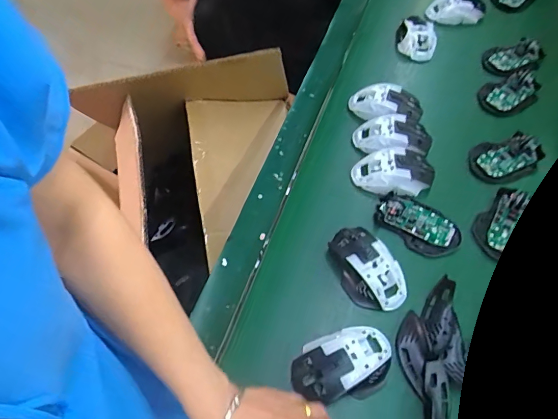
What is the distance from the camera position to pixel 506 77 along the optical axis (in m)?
0.70

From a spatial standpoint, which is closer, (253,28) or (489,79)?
(489,79)

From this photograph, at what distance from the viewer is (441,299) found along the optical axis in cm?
49.6

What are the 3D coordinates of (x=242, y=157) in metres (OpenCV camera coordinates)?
(-0.062, -0.089, 0.695)

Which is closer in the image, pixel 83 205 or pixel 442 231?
pixel 83 205

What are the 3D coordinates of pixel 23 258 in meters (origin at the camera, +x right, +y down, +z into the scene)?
(-0.111, 0.021, 0.175)

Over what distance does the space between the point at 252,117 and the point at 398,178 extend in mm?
288

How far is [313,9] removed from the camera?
3.315 ft

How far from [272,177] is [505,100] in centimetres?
41.4

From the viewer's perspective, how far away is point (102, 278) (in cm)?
31.4

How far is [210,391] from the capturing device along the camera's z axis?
34.6 cm

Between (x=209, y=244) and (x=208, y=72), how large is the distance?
0.844 feet

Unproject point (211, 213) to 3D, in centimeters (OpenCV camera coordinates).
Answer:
(-10.9, 0.7, 64.9)

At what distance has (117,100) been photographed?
625 mm

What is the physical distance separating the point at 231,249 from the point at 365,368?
22.3 centimetres

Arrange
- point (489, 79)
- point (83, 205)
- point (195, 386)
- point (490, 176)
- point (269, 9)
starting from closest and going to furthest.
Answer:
point (83, 205) → point (195, 386) → point (490, 176) → point (489, 79) → point (269, 9)

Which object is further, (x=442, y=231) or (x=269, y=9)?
(x=269, y=9)

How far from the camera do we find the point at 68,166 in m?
0.29

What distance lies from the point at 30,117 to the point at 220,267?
361 millimetres

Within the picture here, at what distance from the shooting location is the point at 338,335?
0.46 m

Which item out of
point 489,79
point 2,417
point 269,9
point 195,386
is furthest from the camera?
point 269,9

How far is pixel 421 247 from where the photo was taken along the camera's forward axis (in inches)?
21.39

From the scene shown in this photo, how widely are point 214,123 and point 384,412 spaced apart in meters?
0.49
